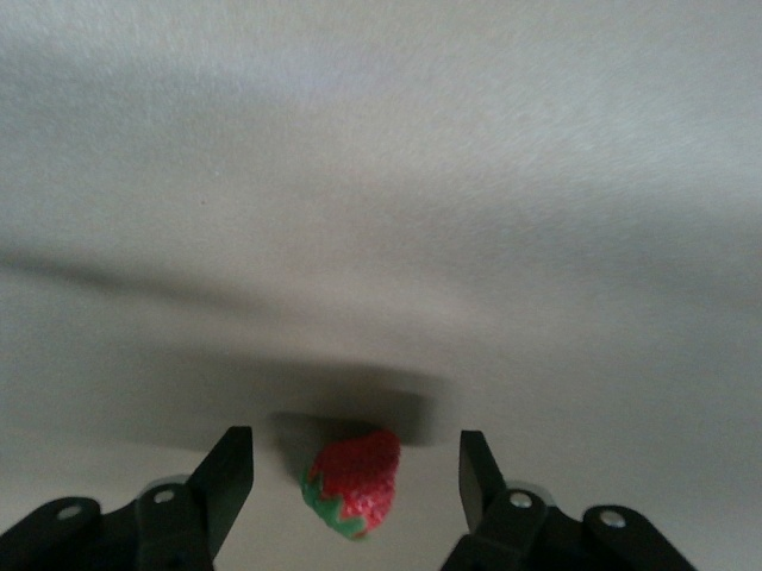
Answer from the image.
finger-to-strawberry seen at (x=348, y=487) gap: 0.018 metres.
